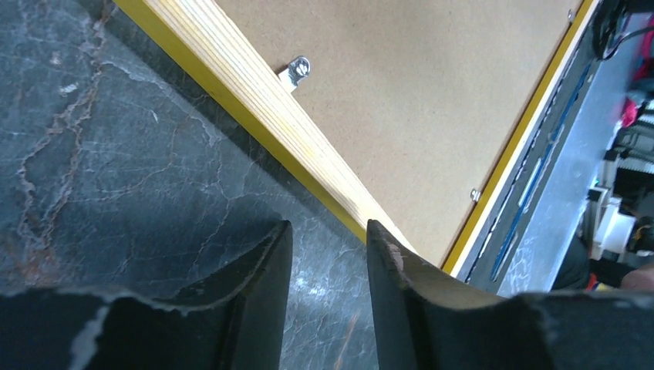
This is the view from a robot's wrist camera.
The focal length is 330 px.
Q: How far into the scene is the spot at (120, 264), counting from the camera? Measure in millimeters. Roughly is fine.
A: About 107 mm
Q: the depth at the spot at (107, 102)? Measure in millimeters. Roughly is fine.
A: About 93 mm
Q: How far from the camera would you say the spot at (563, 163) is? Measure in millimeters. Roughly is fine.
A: About 506 mm
